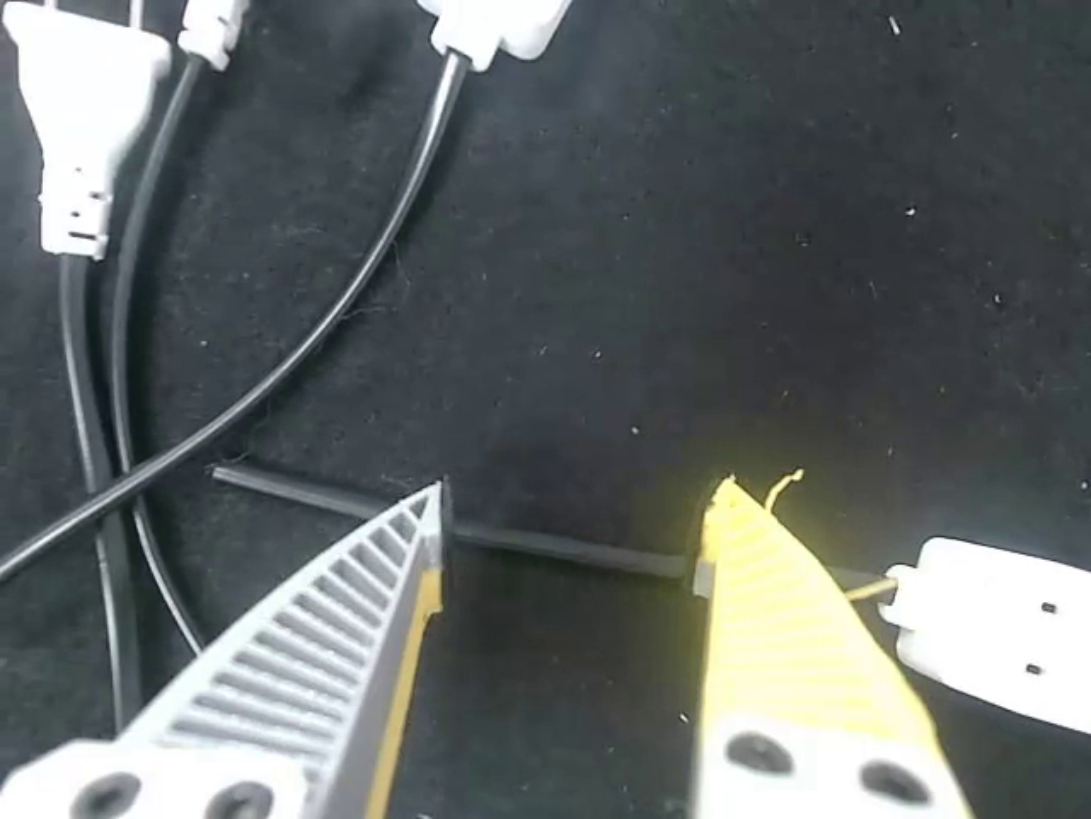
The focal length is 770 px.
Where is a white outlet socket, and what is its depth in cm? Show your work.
Position in the image: (1006, 623)
Edges: (978, 696), (1013, 554)
Size in the image = sqrt((1013 - 978)^2 + (696 - 554)^2) = 146 px
Real size ≈ 2.8 cm
Depth = focal length * real size / size in the image = 770 * 2.8 / 146 = 14.8 cm
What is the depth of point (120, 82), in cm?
13.1
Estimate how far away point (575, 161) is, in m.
0.16
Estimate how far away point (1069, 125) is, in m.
0.18
